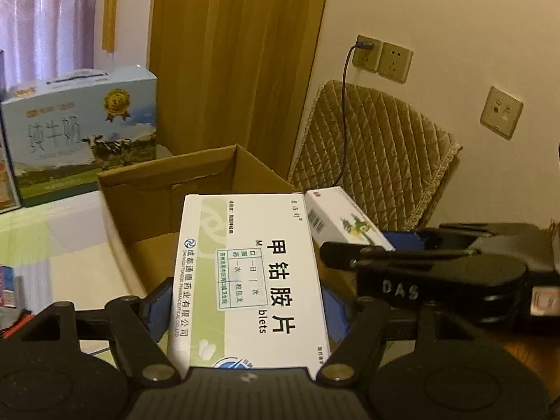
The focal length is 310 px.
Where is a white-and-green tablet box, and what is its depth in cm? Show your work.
Location: (251, 276)
Endpoints: (174, 282), (319, 285)
Apparent size = sqrt((319 - 174)**2 + (285 - 282)**2) = 145 px
Actual size ~ 6.7 cm
Distance = focal length * actual size / apparent size = 310 * 6.7 / 145 = 14.3 cm
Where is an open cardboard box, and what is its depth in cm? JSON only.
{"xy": [169, 194], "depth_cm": 42.1}
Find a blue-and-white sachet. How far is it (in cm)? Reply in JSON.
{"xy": [0, 286], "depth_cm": 28.1}
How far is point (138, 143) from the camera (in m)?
0.522
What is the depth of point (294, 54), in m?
0.786
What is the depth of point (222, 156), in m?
0.438
